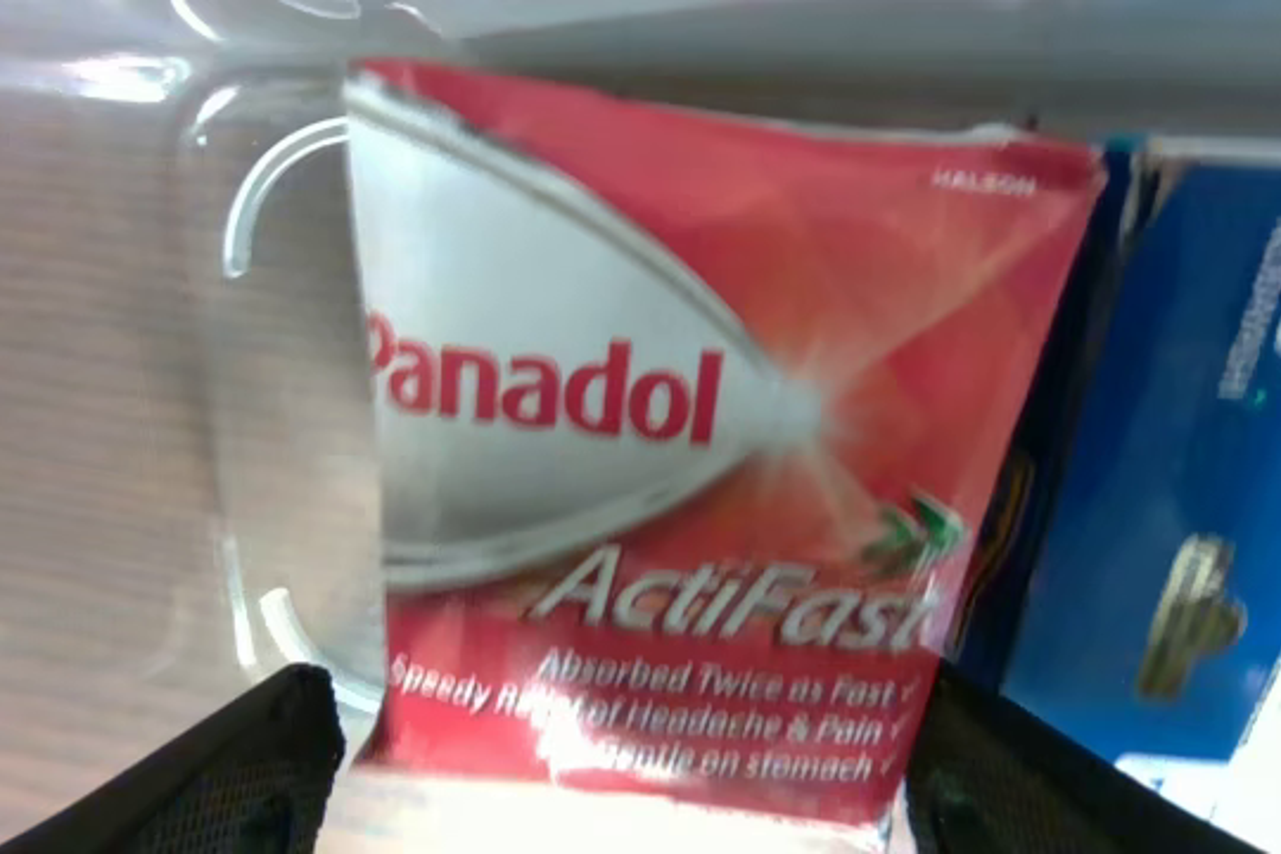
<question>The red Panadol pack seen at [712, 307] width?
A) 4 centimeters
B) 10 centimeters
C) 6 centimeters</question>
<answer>C</answer>
